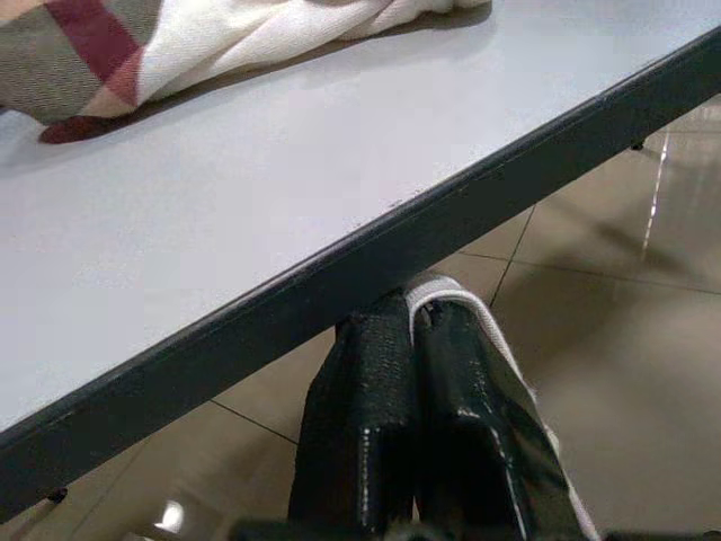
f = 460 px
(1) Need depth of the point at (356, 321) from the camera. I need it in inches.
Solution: It's 3.4 inches away.
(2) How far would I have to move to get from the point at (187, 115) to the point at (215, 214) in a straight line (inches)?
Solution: That's roughly 3.0 inches.
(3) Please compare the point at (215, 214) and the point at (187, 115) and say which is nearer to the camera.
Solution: The point at (215, 214) is closer to the camera.
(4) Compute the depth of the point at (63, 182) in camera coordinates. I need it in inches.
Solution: The depth is 6.1 inches.
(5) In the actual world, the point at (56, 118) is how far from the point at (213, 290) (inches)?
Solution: It comes to 5.2 inches.
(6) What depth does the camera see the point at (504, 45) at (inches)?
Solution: Close to 5.4 inches.
